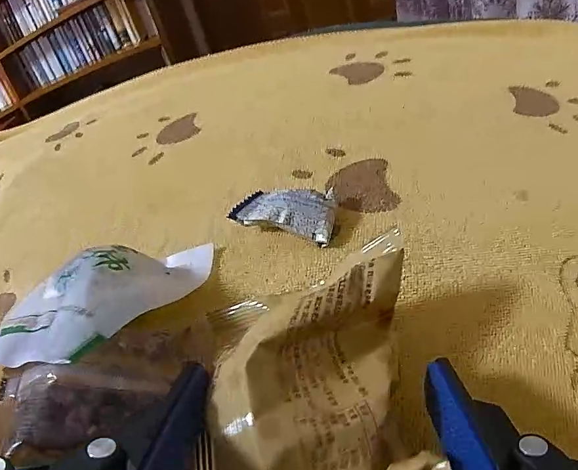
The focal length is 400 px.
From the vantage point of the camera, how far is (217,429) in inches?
3.65

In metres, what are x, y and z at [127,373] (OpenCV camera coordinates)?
(-0.052, 0.043, 0.117)

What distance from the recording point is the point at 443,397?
9.6 cm

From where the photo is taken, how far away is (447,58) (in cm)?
28.3

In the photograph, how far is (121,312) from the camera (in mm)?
141

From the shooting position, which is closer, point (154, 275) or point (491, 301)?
point (491, 301)

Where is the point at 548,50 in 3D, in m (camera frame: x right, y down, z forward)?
(0.217, -0.164, 0.267)

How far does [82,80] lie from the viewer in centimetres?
156.9

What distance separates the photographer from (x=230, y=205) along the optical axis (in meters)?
0.22

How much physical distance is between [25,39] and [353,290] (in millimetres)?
1856

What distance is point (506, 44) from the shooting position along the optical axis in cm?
28.5

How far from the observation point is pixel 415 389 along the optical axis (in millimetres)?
127

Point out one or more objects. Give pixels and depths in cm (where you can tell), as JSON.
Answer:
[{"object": "white-green pouch", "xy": [91, 301], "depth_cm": 13.6}, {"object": "tan snack bag", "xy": [314, 386], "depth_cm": 9.6}, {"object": "brown clear packet", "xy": [91, 393]}]

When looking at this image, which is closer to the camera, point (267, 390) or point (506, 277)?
point (267, 390)

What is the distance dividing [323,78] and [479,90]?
12.0 centimetres

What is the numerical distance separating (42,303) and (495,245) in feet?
0.64

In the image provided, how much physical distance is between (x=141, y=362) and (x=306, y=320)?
0.06 metres

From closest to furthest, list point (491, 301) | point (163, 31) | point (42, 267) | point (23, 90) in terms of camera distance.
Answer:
point (491, 301) → point (42, 267) → point (163, 31) → point (23, 90)
